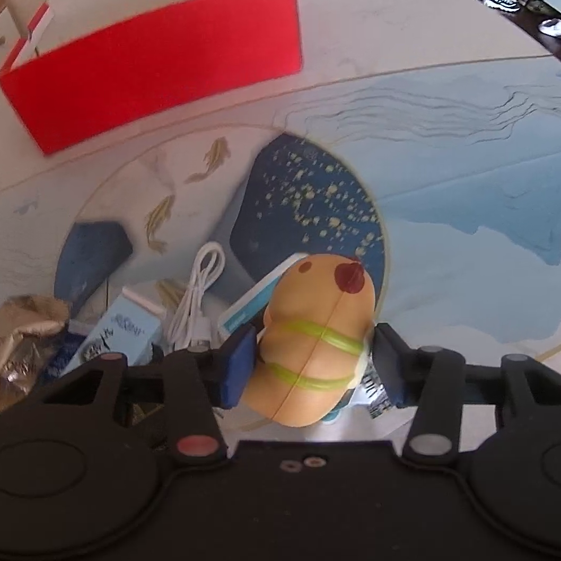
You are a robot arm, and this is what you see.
By true physical size, the smaller of the box @ (190, 22) and the tan toy is the tan toy.
from the camera's view, the box @ (190, 22) is, relative to the tan toy, on the left.
Pushing the box @ (190, 22) to the tan toy moves it, in depth from the camera, closer
the on-screen vertical direction for getting the box @ (190, 22) to the tan toy is down
